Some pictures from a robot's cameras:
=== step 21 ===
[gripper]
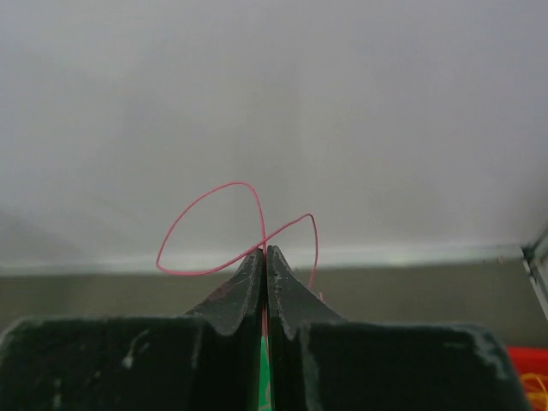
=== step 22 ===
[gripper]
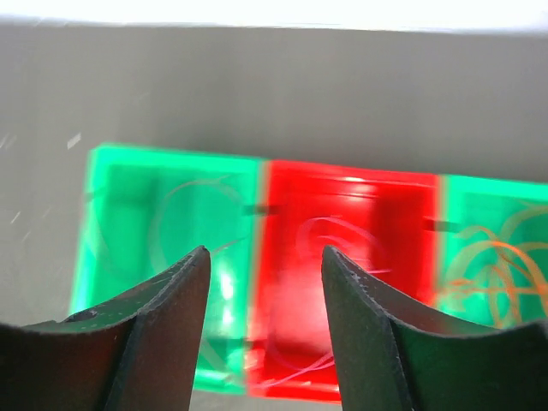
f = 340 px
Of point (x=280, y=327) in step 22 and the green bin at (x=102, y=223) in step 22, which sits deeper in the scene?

point (x=280, y=327) in step 22

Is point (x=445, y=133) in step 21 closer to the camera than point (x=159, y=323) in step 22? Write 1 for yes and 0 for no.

0

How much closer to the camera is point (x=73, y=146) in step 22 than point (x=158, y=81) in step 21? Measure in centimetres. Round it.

5 cm

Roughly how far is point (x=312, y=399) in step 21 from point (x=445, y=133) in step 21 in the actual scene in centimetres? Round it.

approximately 44 cm

